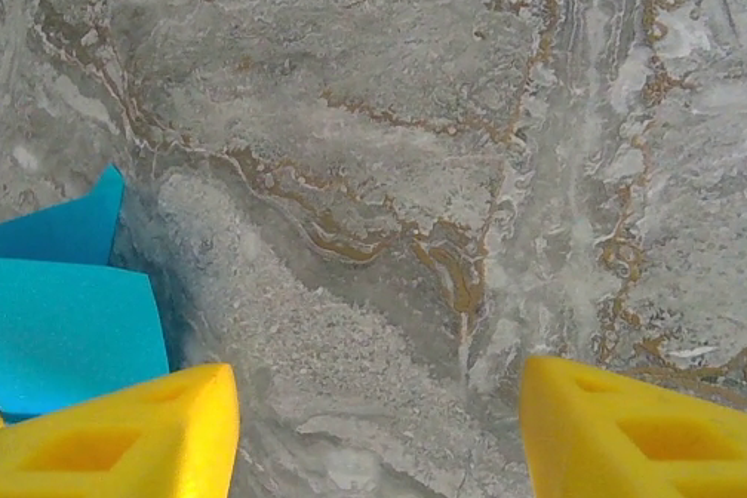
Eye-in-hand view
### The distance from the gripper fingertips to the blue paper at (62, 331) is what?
~8.1in

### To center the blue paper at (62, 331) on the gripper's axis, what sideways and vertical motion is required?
left: 5.3in, down: 3.8in

